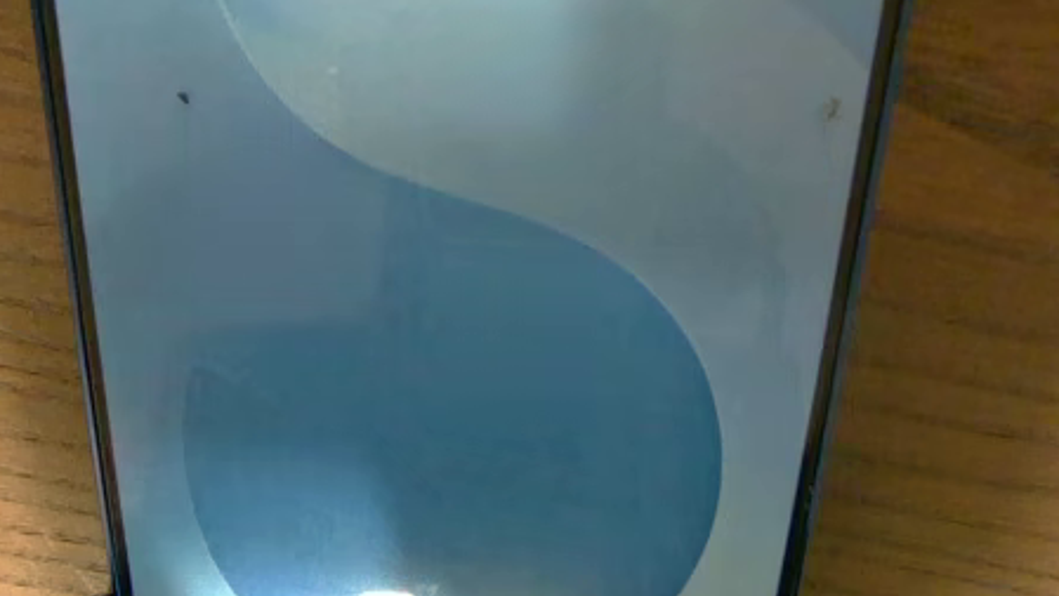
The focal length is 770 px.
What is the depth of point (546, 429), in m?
0.078
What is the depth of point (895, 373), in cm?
8.2
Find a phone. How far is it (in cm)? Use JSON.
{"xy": [463, 199], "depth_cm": 7.1}
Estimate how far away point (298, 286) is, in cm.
7.4
